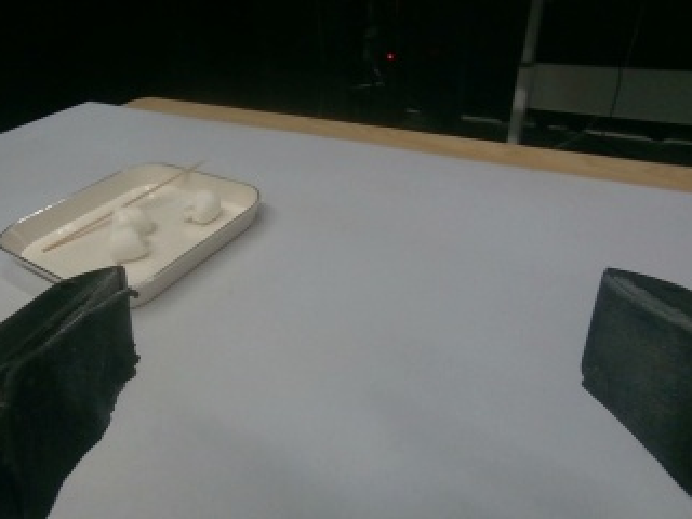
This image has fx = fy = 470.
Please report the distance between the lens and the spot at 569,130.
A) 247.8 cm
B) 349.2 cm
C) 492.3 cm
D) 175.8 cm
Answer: D)
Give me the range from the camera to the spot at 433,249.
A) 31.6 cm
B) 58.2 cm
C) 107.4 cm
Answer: A)
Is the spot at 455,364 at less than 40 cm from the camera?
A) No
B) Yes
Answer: B)
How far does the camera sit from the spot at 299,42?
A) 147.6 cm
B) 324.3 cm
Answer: A)
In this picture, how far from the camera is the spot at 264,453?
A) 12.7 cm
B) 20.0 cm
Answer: B)
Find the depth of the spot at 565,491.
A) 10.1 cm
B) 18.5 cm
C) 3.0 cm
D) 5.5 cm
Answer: B)
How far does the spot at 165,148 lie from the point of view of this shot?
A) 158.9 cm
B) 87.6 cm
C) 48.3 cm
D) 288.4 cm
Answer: C)
